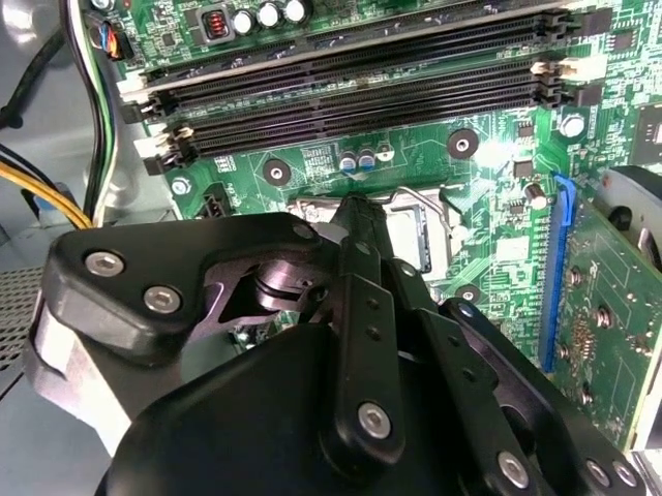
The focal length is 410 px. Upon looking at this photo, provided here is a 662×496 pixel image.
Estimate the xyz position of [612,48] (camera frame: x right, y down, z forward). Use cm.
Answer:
(9.4, -6.6, 13.4)

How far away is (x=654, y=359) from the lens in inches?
4.41

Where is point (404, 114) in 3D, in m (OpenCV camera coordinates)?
(0.027, -0.048, 0.150)

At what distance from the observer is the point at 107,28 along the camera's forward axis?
13.5 centimetres

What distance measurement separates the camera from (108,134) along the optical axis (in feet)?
0.53

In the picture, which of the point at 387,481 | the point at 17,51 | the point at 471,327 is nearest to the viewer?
the point at 387,481

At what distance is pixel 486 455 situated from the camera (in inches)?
2.60

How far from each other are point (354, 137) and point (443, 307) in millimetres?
76

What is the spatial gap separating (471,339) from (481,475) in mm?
53

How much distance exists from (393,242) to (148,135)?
0.11m

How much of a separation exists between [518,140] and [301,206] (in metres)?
0.09

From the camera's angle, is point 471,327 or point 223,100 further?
point 223,100

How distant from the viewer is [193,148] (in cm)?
16.3

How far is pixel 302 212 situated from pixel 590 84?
11.2cm

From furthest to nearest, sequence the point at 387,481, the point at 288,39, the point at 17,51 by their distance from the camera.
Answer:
the point at 17,51 → the point at 288,39 → the point at 387,481

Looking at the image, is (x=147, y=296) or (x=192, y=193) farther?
(x=192, y=193)

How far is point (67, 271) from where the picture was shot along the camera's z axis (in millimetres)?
67

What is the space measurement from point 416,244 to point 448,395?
0.10 meters

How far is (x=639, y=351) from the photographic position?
0.12 m

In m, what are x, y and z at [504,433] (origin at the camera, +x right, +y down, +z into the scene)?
(0.031, 0.034, 0.073)

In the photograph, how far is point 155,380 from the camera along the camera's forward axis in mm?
69

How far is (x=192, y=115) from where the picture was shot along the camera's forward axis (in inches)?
6.32

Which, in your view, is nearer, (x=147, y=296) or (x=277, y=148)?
(x=147, y=296)
